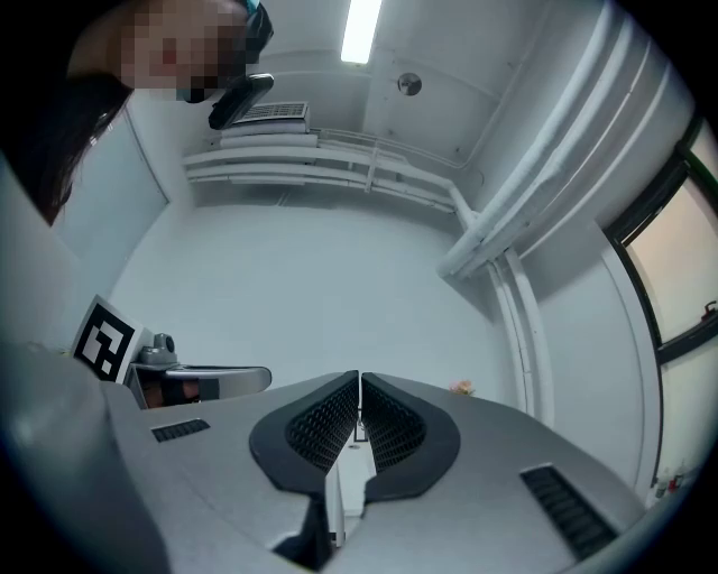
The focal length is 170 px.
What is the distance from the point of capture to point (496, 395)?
97.0 cm

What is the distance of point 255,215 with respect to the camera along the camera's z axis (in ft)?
4.51

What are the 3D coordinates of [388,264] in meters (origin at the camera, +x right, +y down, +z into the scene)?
(0.235, -0.175, 1.362)

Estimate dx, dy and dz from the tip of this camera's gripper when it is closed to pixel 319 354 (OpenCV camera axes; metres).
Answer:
(-0.231, 0.353, 0.830)

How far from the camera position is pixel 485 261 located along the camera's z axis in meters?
1.18

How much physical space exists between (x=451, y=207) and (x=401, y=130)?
1.00 meters

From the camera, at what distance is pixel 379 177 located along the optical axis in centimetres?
138.3

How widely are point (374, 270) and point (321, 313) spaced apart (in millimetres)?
519

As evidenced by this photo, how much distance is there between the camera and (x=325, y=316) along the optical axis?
41.49 inches

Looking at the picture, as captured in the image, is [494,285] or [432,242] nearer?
[494,285]

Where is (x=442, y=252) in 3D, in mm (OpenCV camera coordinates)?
(824, -326, 1576)

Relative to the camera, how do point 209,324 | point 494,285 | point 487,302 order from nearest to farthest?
point 209,324, point 494,285, point 487,302

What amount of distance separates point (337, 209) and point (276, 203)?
2.022 ft

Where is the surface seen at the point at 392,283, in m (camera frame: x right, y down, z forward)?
(0.245, -0.018, 1.276)

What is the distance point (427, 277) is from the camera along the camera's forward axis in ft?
4.52

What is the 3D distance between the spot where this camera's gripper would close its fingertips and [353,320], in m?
0.99

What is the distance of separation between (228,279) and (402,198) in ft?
6.51

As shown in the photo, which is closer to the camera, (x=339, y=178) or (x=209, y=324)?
(x=209, y=324)

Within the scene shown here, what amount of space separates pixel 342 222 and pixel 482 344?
5.288 feet

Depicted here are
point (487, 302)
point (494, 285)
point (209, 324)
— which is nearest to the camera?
point (209, 324)

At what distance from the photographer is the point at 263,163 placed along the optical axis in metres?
1.21

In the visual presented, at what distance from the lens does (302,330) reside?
3.231 ft

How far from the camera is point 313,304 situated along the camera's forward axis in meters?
1.08

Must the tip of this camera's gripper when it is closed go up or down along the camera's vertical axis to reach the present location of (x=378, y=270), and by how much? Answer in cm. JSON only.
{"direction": "up", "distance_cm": 16.8}

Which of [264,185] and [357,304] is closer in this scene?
[357,304]

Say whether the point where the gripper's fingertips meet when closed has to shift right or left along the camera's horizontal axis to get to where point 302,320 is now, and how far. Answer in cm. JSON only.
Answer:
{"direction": "left", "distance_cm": 35.1}

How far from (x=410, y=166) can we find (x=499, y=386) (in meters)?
1.99
